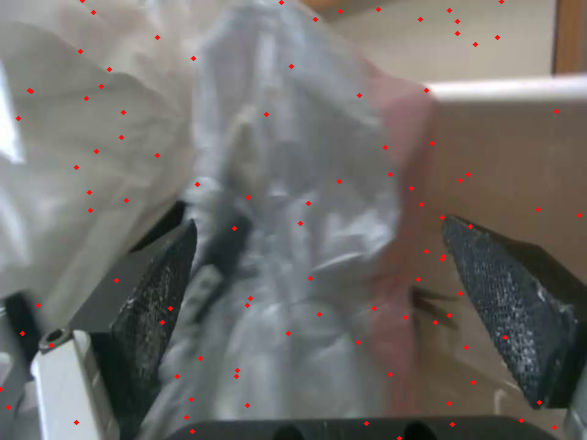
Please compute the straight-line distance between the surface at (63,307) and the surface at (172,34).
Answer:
33 centimeters
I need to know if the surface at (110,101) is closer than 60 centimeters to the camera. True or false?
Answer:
True
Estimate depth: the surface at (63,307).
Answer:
28 centimeters
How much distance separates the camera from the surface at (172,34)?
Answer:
46 centimeters
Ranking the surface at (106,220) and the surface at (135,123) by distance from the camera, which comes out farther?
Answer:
The surface at (135,123)
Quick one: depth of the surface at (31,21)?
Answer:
27 centimeters
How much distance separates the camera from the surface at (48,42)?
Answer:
28 centimeters
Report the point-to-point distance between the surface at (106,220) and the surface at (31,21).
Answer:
15 centimeters
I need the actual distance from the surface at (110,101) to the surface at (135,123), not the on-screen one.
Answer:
4 centimeters
